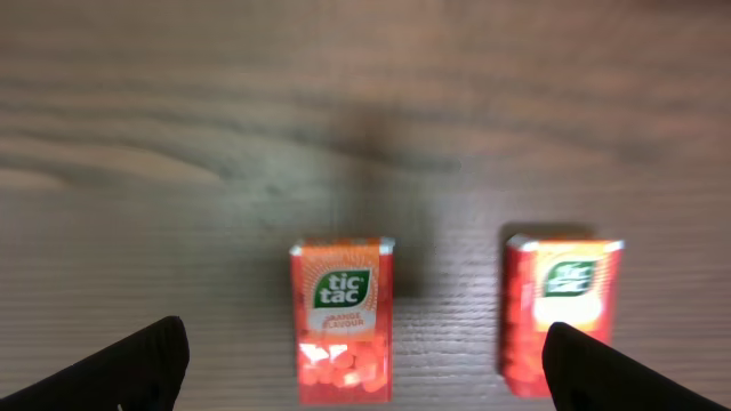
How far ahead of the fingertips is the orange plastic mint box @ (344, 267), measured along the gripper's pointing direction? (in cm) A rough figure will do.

4

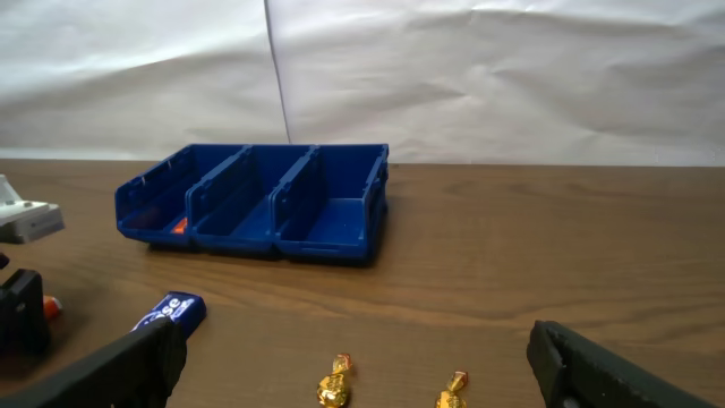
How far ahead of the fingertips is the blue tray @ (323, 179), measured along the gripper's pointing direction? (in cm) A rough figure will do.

37

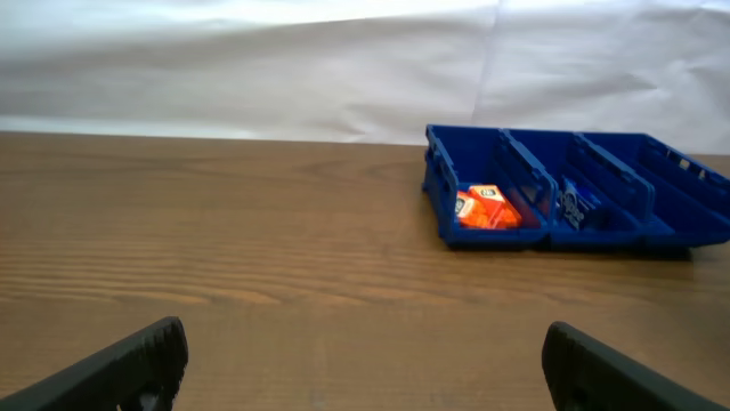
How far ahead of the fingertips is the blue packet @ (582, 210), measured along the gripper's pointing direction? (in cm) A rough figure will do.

30

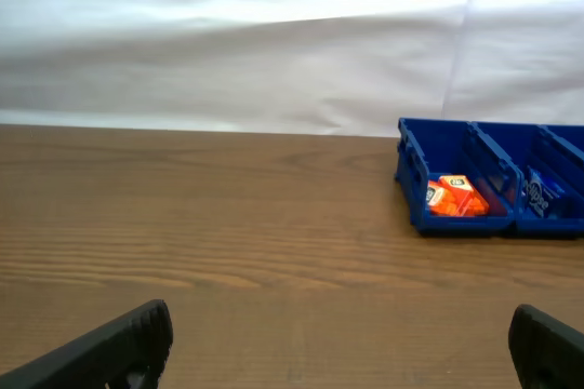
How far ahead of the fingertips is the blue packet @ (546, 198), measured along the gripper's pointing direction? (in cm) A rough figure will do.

30

